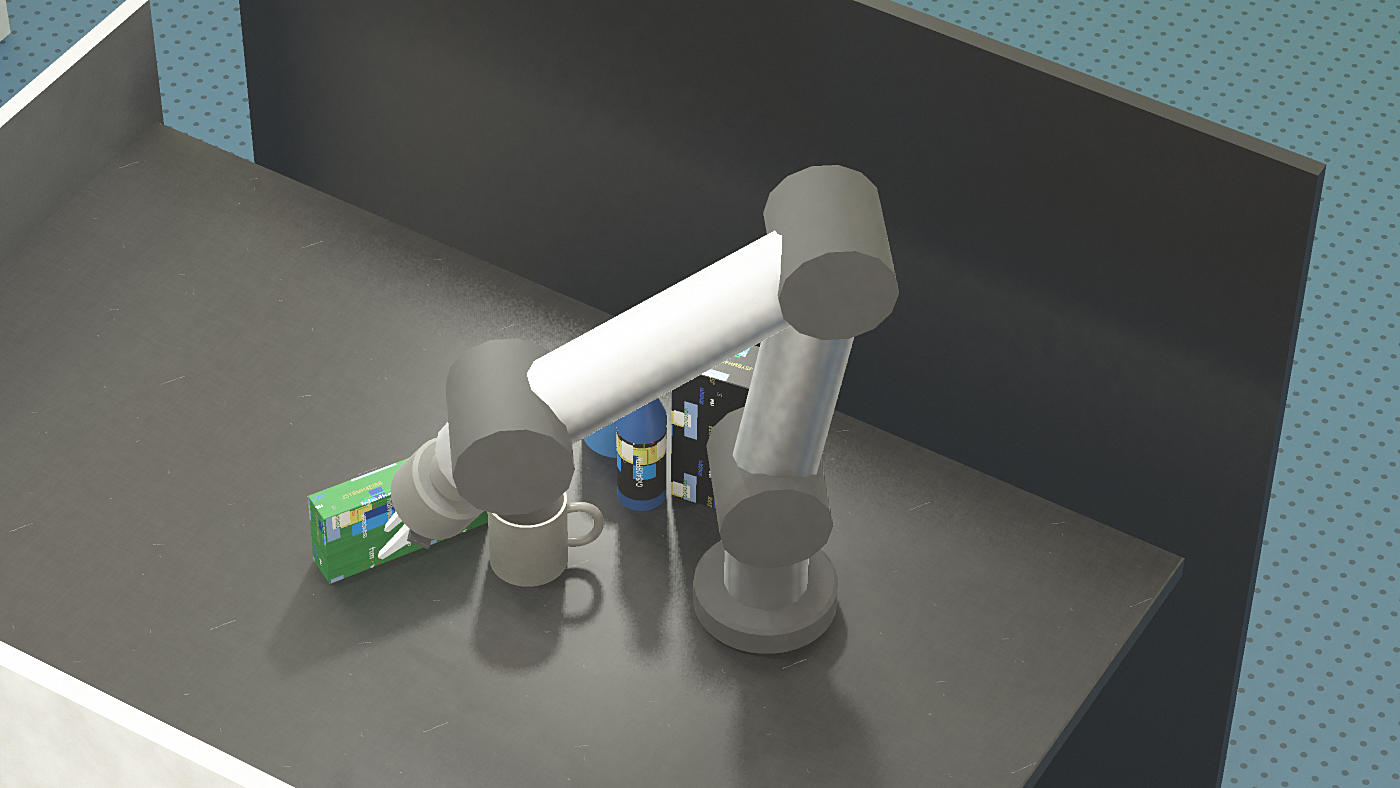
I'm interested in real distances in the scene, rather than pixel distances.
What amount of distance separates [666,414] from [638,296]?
551mm

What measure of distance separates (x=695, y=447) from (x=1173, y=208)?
0.541 metres

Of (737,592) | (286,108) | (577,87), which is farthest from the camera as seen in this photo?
(286,108)

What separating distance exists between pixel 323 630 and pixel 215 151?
2.468ft

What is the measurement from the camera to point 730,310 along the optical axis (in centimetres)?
334.9

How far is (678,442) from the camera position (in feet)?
12.354

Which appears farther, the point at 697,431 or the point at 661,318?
the point at 697,431

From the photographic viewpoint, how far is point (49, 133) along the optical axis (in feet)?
13.318

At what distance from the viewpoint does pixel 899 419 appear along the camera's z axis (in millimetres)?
4168

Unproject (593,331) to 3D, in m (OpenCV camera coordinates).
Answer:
(-0.097, -0.057, 3.371)

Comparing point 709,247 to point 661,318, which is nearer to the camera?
point 661,318

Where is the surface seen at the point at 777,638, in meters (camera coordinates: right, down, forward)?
(0.076, 0.241, 3.648)

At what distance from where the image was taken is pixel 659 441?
374.8 centimetres

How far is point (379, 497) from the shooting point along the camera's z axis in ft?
12.091

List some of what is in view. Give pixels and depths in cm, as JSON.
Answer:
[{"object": "bottle", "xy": [642, 457], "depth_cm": 375.3}]

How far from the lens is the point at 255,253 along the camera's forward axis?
408.4 centimetres

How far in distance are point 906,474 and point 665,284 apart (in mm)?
512

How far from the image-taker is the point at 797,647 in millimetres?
3667
